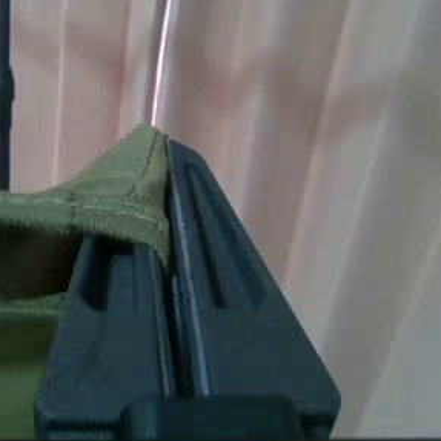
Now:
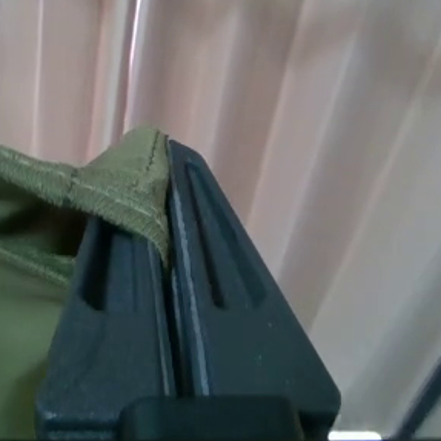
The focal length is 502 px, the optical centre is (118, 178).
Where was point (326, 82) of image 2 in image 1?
[358, 159]
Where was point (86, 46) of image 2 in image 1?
[106, 124]
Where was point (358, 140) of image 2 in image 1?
[398, 221]
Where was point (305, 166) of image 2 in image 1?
[340, 248]
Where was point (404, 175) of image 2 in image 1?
out of view
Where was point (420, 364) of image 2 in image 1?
out of view
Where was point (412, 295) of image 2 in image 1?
out of view
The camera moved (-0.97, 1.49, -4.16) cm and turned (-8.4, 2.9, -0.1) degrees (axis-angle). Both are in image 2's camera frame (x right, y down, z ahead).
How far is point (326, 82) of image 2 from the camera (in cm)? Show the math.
Match in image 1: (358, 159)
Lens distortion: small
Corrected for the turn = (358, 159) rotated by (8.4, -2.9, 0.1) degrees = (331, 86)
Shift in x = 331 - 326 = 5 px, too small to triangulate
Estimated depth ≈ 78.5 cm
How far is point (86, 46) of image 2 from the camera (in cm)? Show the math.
Match in image 1: (106, 124)
Lens distortion: small
Corrected for the turn = (106, 124) rotated by (8.4, -2.9, 0.1) degrees = (80, 48)
Shift in x = 80 - 86 = -6 px, too small to triangulate
Estimated depth ≈ 93.6 cm
